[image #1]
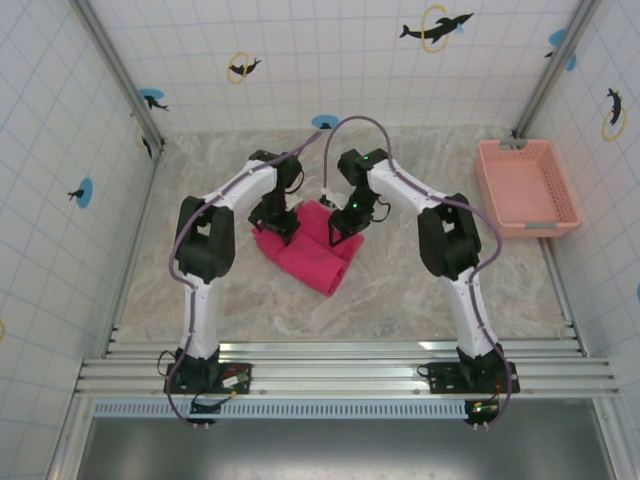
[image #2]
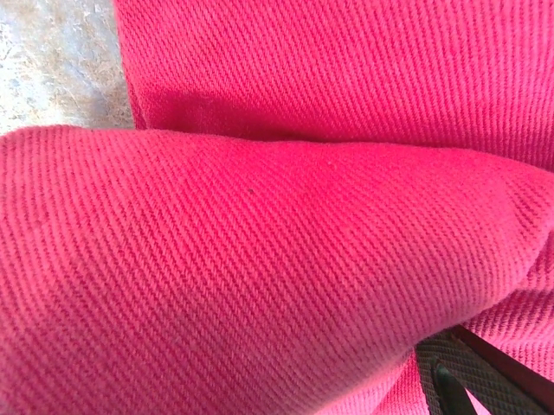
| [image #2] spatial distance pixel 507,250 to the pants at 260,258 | 2.0 inches |
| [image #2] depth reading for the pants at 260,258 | 2.5 inches |
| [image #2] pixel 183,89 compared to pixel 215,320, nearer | pixel 215,320 |
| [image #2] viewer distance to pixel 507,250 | 2.7 inches |
